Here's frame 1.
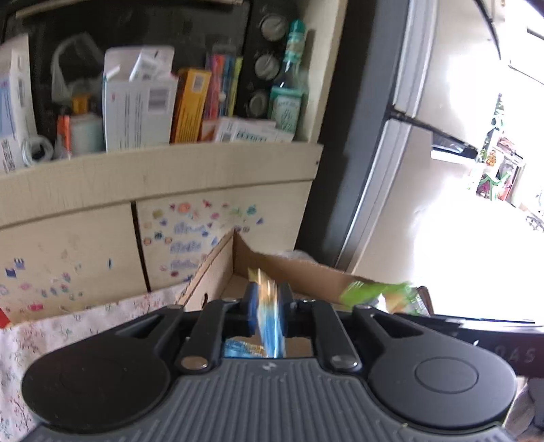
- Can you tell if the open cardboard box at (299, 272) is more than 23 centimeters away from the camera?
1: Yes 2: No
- 1
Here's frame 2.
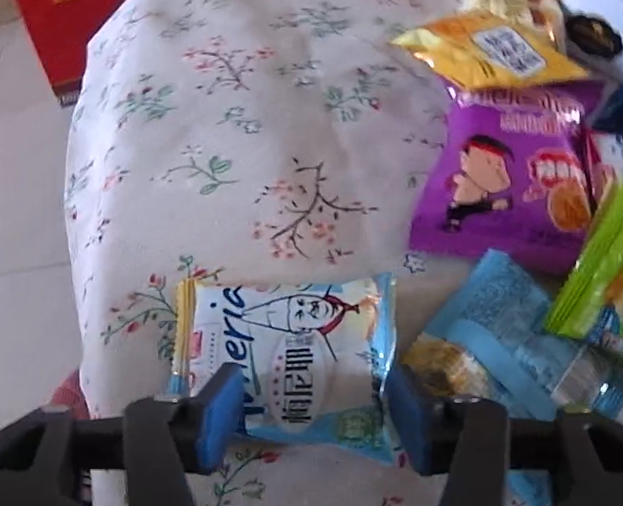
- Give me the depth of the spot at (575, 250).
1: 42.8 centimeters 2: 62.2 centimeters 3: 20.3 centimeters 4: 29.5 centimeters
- 3
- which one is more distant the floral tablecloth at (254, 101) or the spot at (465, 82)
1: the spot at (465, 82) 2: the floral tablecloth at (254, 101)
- 2
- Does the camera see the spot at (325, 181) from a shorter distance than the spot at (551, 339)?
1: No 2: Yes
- 1
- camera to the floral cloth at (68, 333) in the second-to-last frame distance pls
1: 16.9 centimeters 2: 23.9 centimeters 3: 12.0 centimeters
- 2
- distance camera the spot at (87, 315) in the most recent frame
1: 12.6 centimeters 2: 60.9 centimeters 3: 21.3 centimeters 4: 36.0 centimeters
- 3
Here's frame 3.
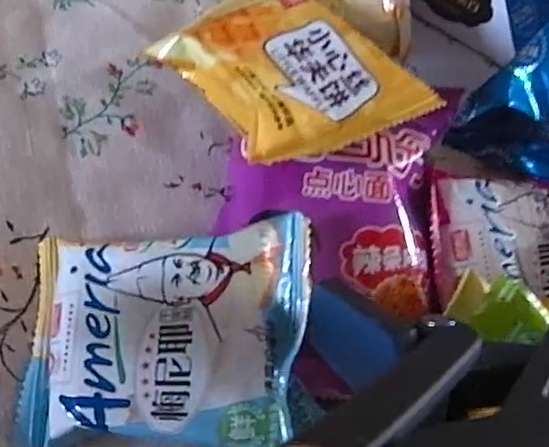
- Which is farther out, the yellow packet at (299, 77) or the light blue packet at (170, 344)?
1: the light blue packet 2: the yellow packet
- 2
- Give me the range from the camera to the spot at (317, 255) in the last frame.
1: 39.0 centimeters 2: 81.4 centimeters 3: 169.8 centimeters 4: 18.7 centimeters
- 4
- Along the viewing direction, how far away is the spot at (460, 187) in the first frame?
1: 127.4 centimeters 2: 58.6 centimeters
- 2
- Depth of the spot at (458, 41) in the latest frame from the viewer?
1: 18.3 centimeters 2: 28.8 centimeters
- 2
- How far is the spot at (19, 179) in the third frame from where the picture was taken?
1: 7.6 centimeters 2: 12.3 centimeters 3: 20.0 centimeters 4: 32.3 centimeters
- 3
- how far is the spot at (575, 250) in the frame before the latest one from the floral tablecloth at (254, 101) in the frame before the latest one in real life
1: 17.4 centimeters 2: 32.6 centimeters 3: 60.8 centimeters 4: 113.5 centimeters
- 1
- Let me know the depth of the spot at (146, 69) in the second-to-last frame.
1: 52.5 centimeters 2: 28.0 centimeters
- 2
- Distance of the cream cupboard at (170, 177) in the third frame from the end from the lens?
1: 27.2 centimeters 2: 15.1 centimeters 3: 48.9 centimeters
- 1
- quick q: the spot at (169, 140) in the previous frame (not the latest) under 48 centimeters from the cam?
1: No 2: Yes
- 2
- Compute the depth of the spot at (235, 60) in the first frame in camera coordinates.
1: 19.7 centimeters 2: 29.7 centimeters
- 2
